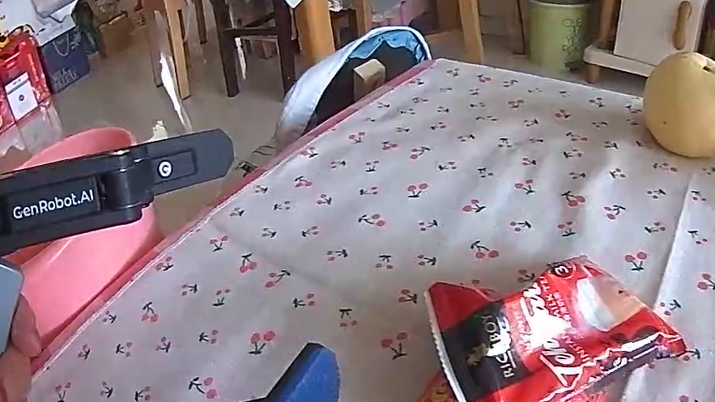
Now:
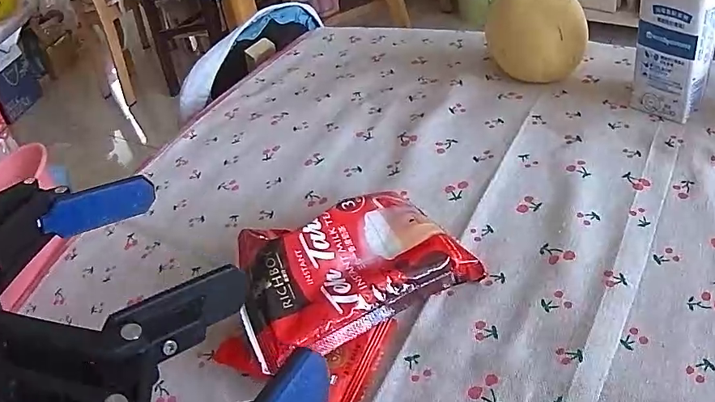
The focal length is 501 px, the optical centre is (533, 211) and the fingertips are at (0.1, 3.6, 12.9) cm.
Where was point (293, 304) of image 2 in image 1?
[514, 373]
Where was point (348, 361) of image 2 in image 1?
out of view
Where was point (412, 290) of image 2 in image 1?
[625, 363]
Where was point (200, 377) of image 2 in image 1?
out of view
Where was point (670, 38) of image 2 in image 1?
out of view
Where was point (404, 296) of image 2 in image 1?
[618, 369]
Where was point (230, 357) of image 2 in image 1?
out of view
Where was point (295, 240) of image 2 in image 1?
[516, 305]
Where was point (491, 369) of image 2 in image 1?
out of view
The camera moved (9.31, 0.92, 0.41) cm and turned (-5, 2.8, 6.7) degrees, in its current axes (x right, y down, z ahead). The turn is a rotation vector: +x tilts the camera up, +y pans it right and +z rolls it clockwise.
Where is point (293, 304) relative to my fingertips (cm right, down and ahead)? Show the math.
Match in image 1: (514, 373)
Lens distortion: too large to triangulate
Depth by eye ≈ 19.6 cm
Right of the camera ≈ -10.4 cm
Down from the camera ≈ 4.0 cm
From the fingertips = (right, down, depth) − fingertips = (-10.4, 4.0, 19.6) − (0.1, 3.6, 12.9) = (-10.5, 0.4, 6.7) cm
Between the fingers? no
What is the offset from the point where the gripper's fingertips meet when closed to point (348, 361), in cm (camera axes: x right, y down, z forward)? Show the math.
Match in image 1: out of view, so can't triangulate
Depth by eye ≈ 20.0 cm
Right of the camera ≈ -8.1 cm
Down from the camera ≈ 6.5 cm
From the fingertips = (right, down, depth) − fingertips = (-8.1, 6.5, 20.0) − (0.1, 3.6, 12.9) = (-8.2, 2.9, 7.1) cm
Between the fingers? no
